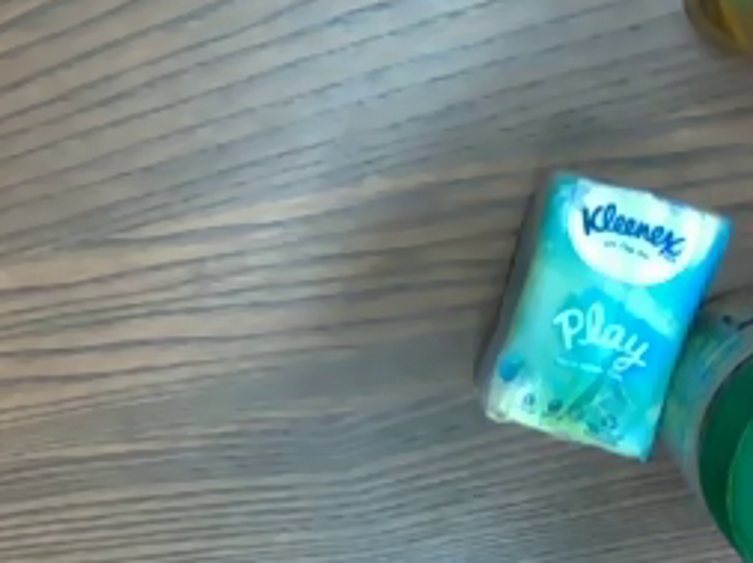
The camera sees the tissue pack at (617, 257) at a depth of 266 mm.
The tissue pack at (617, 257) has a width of 49 mm.
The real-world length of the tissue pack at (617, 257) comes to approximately 73 mm.
